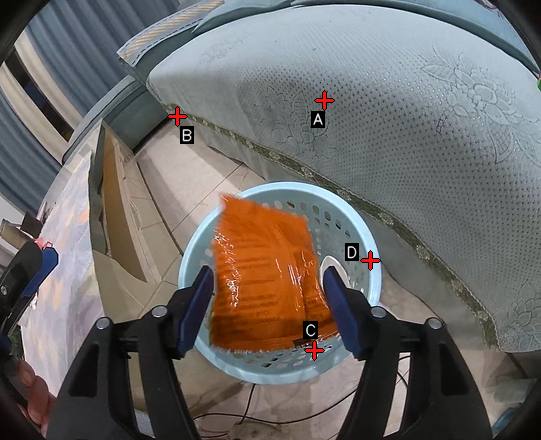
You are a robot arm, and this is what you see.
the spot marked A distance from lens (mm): 196
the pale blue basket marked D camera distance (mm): 213
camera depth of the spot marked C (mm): 236
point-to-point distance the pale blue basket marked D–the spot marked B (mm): 1013
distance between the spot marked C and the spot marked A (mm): 308
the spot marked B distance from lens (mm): 848
